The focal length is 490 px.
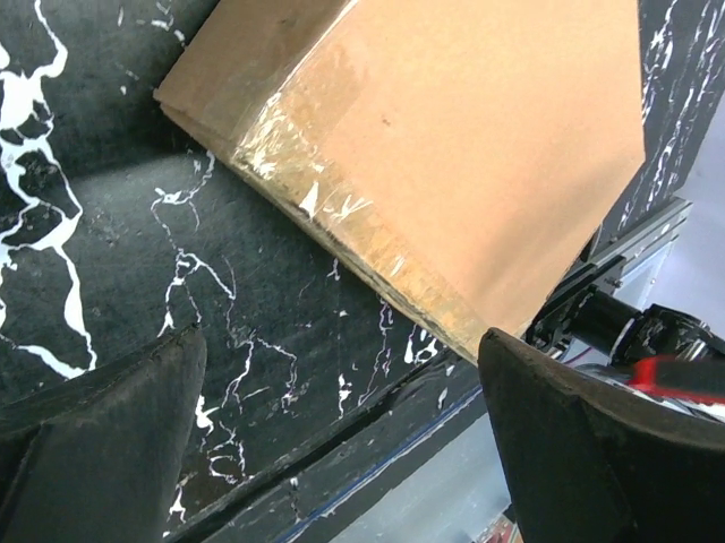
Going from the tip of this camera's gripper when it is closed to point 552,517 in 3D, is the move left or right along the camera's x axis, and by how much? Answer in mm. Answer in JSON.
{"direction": "right", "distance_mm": 44}

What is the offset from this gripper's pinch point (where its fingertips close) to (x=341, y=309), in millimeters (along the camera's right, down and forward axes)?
(-6, 4, 145)

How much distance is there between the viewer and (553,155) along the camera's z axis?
24.6 centimetres

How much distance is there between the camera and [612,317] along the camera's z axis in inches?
21.26

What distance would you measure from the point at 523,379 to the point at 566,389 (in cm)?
1.8

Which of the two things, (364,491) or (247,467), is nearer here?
(247,467)

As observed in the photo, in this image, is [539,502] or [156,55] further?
[156,55]

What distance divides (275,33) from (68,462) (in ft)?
0.40

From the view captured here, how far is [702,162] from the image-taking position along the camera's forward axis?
26.44 inches

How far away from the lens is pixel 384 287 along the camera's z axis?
0.20 meters

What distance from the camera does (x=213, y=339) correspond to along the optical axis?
238 mm

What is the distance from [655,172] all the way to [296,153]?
1.830 ft

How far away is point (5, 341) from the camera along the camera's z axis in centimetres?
17.1

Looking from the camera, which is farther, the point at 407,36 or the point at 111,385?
the point at 407,36

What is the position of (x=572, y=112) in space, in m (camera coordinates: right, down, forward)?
(0.102, -0.077, 0.240)

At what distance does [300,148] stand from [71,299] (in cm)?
11.0

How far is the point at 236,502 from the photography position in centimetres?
31.9

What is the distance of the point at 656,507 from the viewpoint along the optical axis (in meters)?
0.07

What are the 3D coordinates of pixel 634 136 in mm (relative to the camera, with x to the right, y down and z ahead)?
(169, -84, 308)

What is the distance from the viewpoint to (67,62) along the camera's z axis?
147mm

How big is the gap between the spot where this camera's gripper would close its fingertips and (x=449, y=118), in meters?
0.09

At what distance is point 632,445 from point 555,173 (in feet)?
0.69

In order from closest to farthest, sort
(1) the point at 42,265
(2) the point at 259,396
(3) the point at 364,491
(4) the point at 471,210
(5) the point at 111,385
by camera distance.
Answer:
1. (5) the point at 111,385
2. (1) the point at 42,265
3. (4) the point at 471,210
4. (2) the point at 259,396
5. (3) the point at 364,491

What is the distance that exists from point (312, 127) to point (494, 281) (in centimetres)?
15.6

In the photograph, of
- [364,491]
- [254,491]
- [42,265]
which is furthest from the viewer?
[364,491]

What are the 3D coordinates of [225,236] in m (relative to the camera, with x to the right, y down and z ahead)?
(-0.061, -0.015, 0.216)

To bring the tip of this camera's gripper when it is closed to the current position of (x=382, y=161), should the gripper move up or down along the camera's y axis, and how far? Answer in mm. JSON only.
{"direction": "up", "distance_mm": 57}
